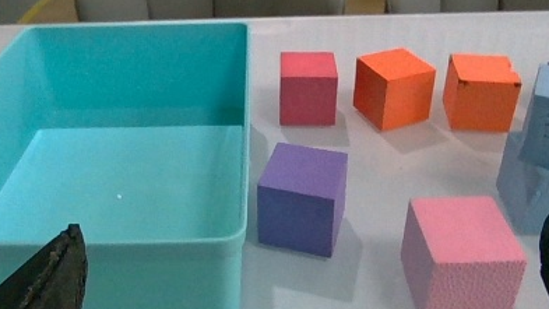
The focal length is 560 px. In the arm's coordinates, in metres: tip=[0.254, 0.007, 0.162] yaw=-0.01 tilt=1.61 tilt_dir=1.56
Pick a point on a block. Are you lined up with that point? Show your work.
Block: pixel (463, 255)
Spot straight below the gripper: below the picture
Error right in the picture ≈ 0.131 m
Error up in the picture ≈ 0.184 m
Picture right, in the arm's axes = (cos(yaw), sin(yaw)) = (cos(-0.01), sin(-0.01)) = (1.000, -0.010)
Picture up, in the arm's axes = (-sin(yaw), cos(yaw)) = (0.010, 1.000)
Move = error right * picture right + error up * picture up = 0.131 * (1.000, -0.010) + 0.184 * (0.010, 1.000) = (0.133, 0.183) m
Goal = tip + move = (0.254, 0.007) + (0.133, 0.183) = (0.387, 0.190) m
Distance to move = sqrt(0.133^2 + 0.183^2) = 0.226 m
Lined up (within 0.02 m)? 0.226 >= 0.02, so no
